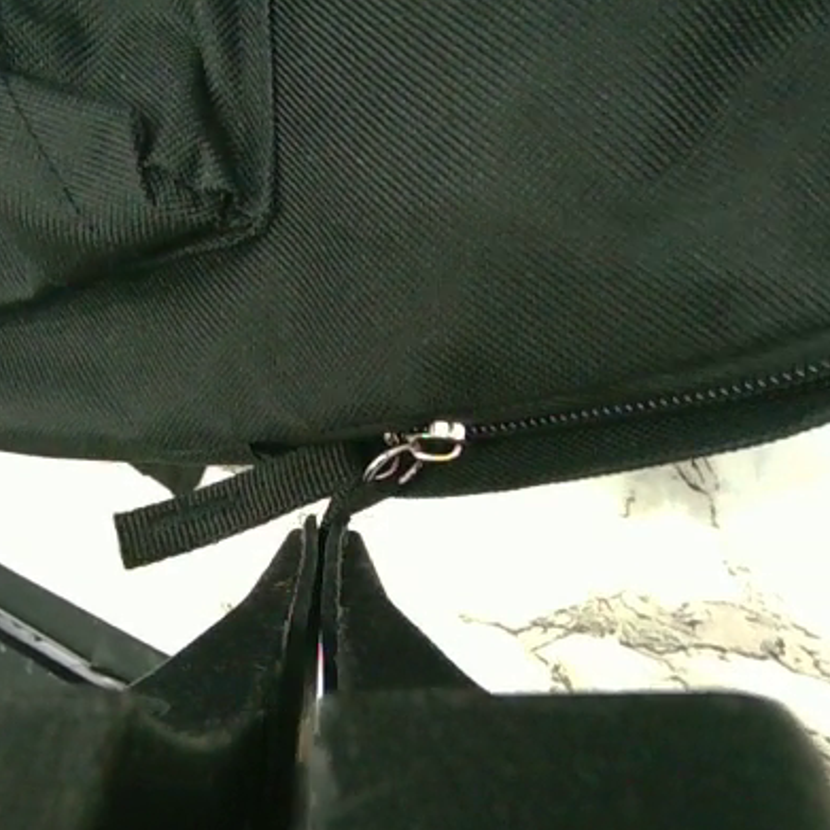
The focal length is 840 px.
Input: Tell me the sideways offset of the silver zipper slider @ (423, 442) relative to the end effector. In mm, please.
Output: 16 to the right
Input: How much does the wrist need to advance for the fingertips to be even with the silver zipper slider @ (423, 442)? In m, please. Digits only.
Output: 0.007
